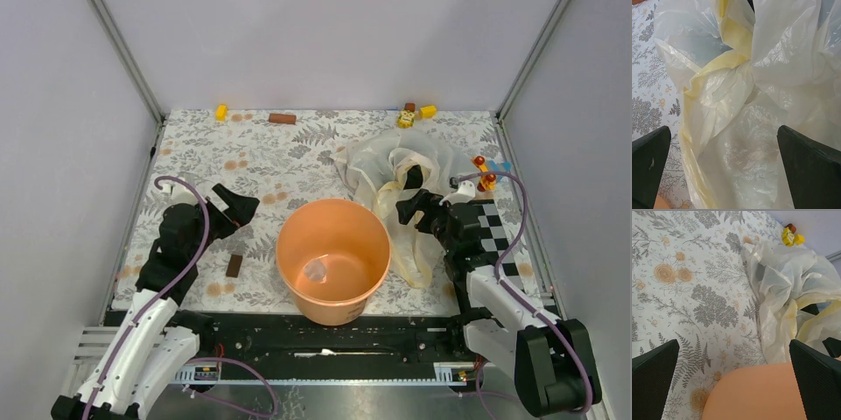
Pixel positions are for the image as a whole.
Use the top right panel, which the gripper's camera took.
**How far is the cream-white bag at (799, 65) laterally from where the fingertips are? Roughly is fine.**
5 cm right

